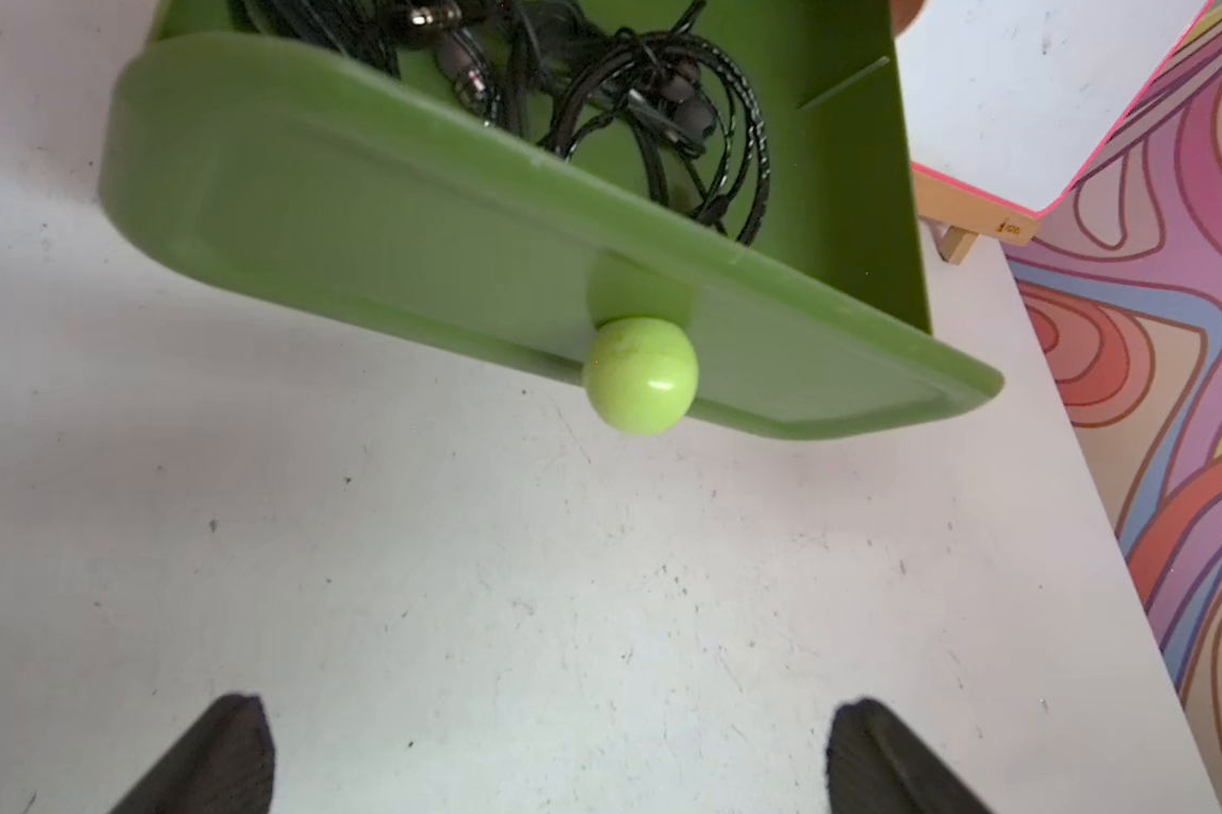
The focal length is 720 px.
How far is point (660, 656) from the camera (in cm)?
24.6
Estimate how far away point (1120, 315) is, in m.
0.624
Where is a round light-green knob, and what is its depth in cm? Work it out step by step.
Location: (640, 377)
Opposite edges: (581, 375), (698, 375)
Apparent size = 698 − 581 = 117 px
Actual size ≈ 2.3 cm
Distance = focal length × actual size / apparent size = 720 × 2.3 / 117 = 14.2 cm
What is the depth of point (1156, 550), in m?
0.580
